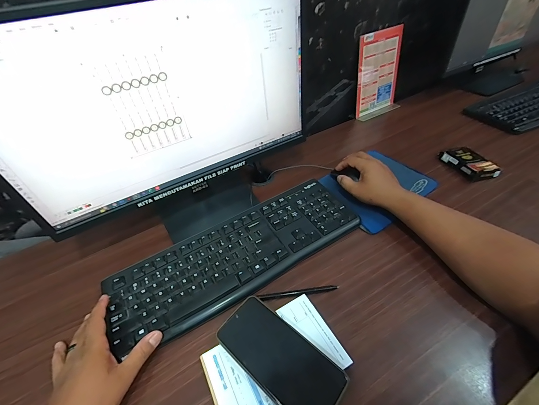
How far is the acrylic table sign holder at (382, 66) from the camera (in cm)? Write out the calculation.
Opposite edges: (382, 29), (376, 116)
Real span ≈ 24.8 cm
Apparent span = √((382 - 376)² + (116 - 29)²) = 87 px
Focal length ≈ 260 px
Distance = focal length · real span / apparent span = 260 · 24.8 / 87 = 74.1 cm
